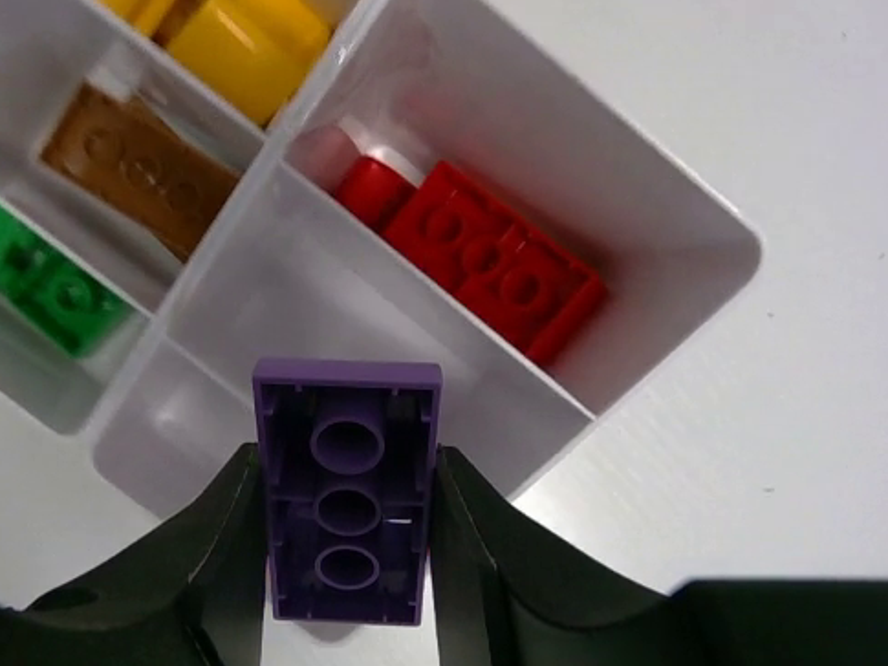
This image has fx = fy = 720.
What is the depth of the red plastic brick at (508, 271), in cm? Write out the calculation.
Actual size ≈ 6.8 cm
Edges: (414, 194), (578, 329)
Size in pixels = √((578 - 414)² + (329 - 194)²) = 212 px
Distance = focal length × actual size / size in pixels = 720 × 6.8 / 212 = 23.1 cm
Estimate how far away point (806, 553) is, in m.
0.287
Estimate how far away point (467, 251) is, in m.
0.221
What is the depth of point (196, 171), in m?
0.243
